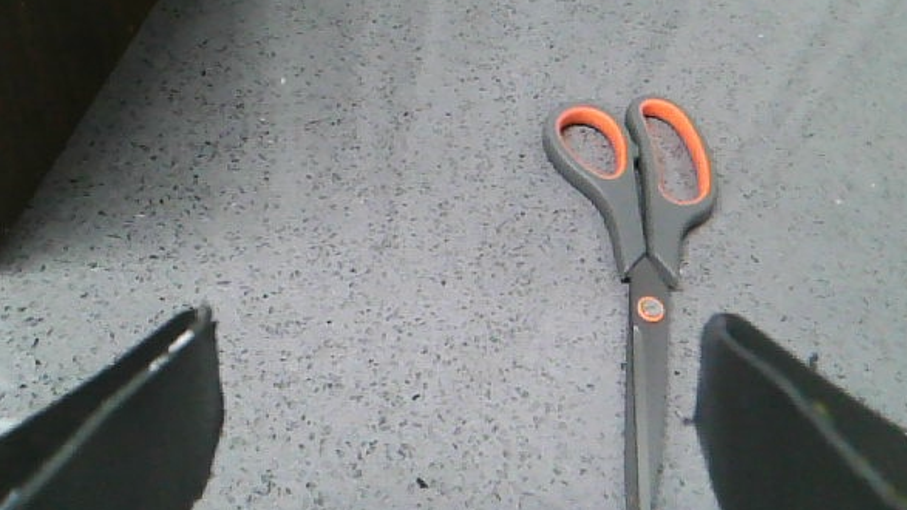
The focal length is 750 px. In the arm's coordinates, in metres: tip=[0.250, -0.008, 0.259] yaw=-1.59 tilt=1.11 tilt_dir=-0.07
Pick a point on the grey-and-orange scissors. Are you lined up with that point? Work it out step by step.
Grey-and-orange scissors: pixel (635, 265)
Going straight down, the gripper lands: below the image
Error right in the image ≈ 0.082 m
Error up in the image ≈ 0.119 m
Image right, in the arm's axes = (cos(yaw), sin(yaw)) = (cos(-1.59), sin(-1.59)) = (-0.019, -1.000)
Image up, in the arm's axes = (-sin(yaw), cos(yaw)) = (1.000, -0.019)
Move = error right × image right + error up × image up = 0.082 × (-0.019, -1.000) + 0.119 × (1.000, -0.019) = (0.117, -0.084) m
Target = tip + move = (0.250, -0.008) + (0.117, -0.084) = (0.367, -0.092) m
Length of the move = √(0.117² + (-0.084)²) = 0.144 m
Lined up (within 0.02 m)? 0.144 ≥ 0.02, so no
